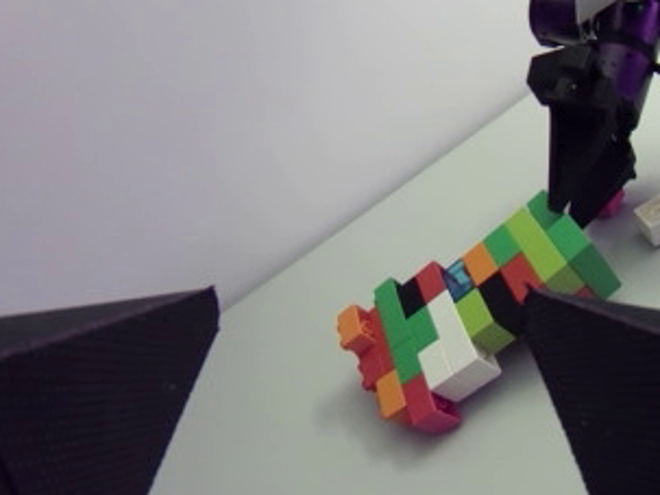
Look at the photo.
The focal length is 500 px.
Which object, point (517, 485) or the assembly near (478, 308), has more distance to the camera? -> The assembly near (478, 308).
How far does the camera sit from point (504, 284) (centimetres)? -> ~31.5 centimetres.
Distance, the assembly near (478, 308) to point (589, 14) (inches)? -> ~10.0 inches.
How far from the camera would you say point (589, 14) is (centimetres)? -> ~32.9 centimetres.
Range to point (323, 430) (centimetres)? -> ~38.3 centimetres.
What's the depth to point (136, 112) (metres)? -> ~0.607 metres.
